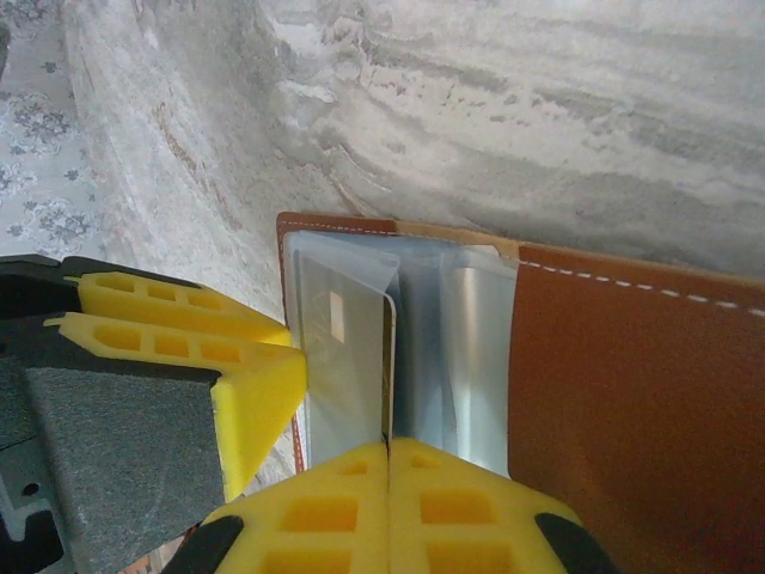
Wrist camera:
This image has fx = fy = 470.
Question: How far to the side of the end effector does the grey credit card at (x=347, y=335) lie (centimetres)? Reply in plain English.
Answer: The side-to-side move that centers the gripper on the grey credit card at (x=347, y=335) is 1 centimetre left.

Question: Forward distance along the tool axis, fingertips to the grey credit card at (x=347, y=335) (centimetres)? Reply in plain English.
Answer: The forward distance from the fingertips along the tool axis to the grey credit card at (x=347, y=335) is 3 centimetres.

